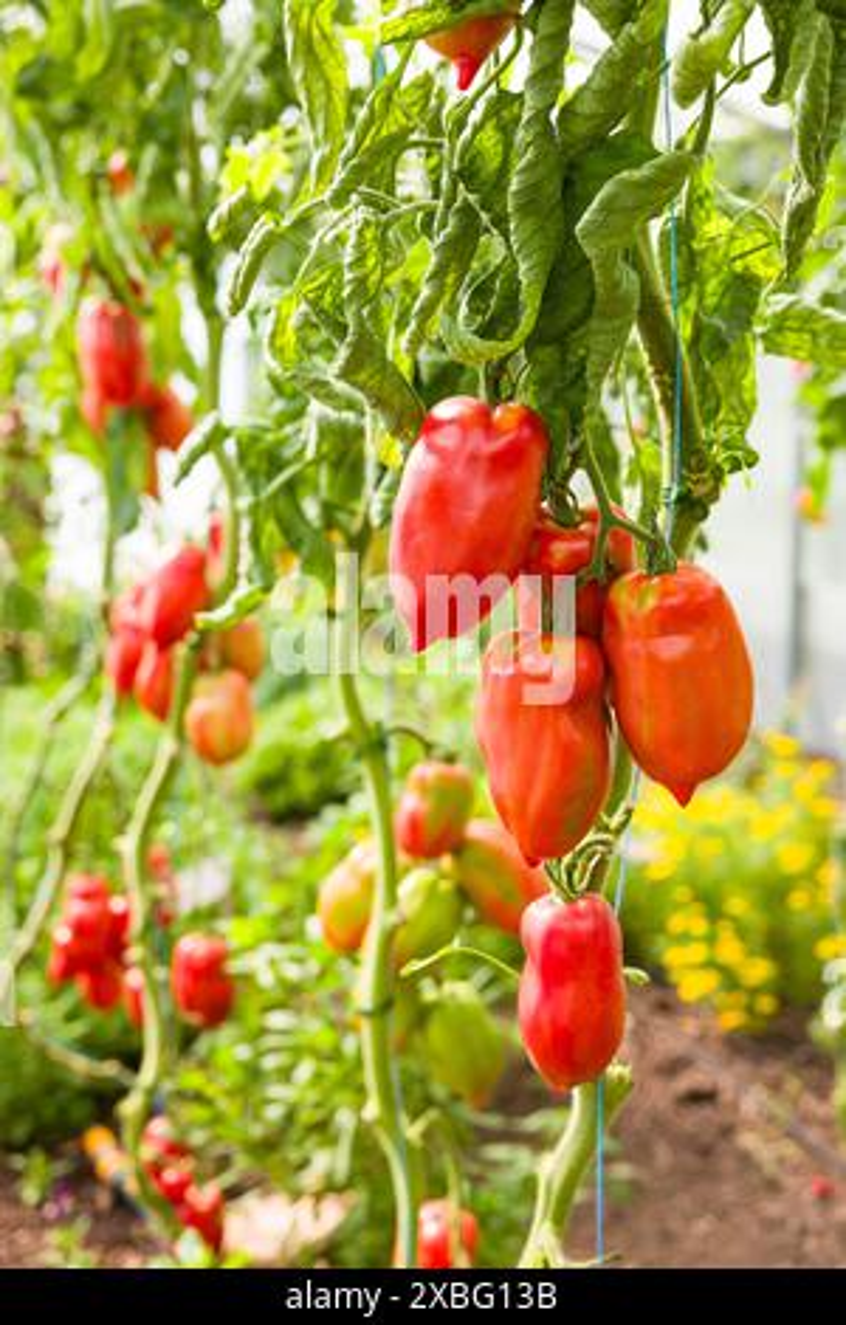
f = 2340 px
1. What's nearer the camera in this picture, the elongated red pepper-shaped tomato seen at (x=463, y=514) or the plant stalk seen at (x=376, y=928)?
Between the elongated red pepper-shaped tomato seen at (x=463, y=514) and the plant stalk seen at (x=376, y=928), the one more in the foreground is the elongated red pepper-shaped tomato.
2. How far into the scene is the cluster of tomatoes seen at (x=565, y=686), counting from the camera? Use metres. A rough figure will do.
The z-distance from the camera to the cluster of tomatoes seen at (x=565, y=686) is 0.8 meters.
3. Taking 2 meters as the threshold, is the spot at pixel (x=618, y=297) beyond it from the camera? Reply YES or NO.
NO
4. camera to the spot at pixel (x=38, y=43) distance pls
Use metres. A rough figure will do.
Relative to the camera, the spot at pixel (x=38, y=43) sits at a depth of 1.6 meters.
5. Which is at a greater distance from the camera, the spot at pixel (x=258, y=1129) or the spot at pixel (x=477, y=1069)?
Comparing how far the spot at pixel (x=258, y=1129) and the spot at pixel (x=477, y=1069) are from the camera, the farther is the spot at pixel (x=258, y=1129).
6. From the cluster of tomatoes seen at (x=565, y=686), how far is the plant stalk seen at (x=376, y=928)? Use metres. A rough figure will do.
Taking depth into account, the cluster of tomatoes seen at (x=565, y=686) and the plant stalk seen at (x=376, y=928) are 0.5 meters apart.
